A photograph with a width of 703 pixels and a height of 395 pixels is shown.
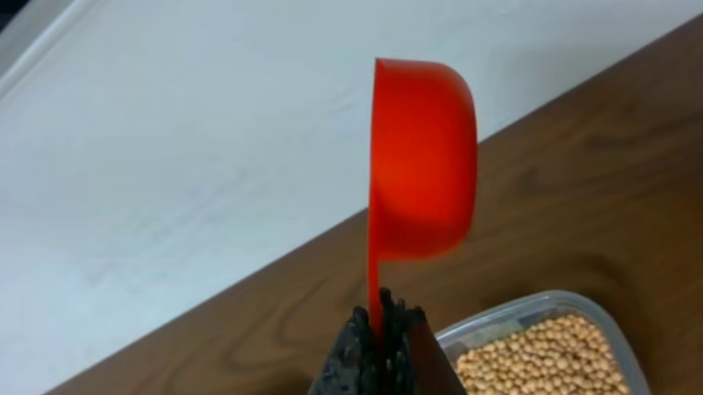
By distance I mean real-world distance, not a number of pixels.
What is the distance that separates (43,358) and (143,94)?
0.541 metres

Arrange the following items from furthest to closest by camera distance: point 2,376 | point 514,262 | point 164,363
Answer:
point 2,376, point 164,363, point 514,262

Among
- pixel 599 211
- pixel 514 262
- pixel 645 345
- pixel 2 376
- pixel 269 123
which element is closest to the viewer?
pixel 645 345

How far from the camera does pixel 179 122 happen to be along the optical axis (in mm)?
461

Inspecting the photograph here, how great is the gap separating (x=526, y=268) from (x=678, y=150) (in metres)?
0.164

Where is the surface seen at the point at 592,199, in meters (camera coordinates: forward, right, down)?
(0.427, 0.218, 0.002)

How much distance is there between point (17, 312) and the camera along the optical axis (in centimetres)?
65.2

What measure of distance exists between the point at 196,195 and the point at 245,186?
2.13 inches

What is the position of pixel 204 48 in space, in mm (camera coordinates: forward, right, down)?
(410, -124, -127)

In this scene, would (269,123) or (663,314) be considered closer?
(663,314)

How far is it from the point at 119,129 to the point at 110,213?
0.122m

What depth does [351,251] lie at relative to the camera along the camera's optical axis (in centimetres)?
57.3

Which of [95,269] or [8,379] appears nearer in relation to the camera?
[95,269]

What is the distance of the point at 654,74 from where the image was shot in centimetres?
44.5

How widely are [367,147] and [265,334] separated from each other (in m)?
0.262

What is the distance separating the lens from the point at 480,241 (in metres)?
0.476

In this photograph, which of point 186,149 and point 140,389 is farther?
point 140,389

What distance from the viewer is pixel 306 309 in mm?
572

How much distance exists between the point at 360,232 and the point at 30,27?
0.374 metres

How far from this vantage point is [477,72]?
1.513 ft

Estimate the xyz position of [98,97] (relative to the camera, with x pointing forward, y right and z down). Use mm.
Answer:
(431, -223, -89)

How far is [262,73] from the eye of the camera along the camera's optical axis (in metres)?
0.435

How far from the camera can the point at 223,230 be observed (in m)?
0.586
